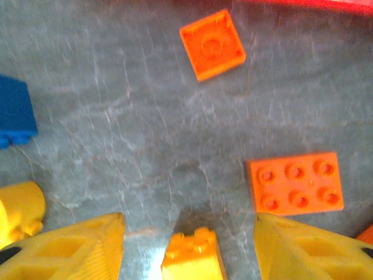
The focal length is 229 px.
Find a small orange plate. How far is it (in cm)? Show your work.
Pixel: (211, 44)
Endpoints: (201, 18), (223, 71)
Span in pixels = sqrt((223 - 201)**2 + (71 - 18)**2) = 57 px
True span ~ 3.4 cm
Distance = focal length * true span / span in pixels = 229 * 3.4 / 57 = 13.7 cm
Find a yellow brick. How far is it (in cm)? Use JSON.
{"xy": [192, 255], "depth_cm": 12.4}
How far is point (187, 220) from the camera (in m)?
0.152
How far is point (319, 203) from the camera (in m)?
0.125
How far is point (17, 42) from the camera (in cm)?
16.4
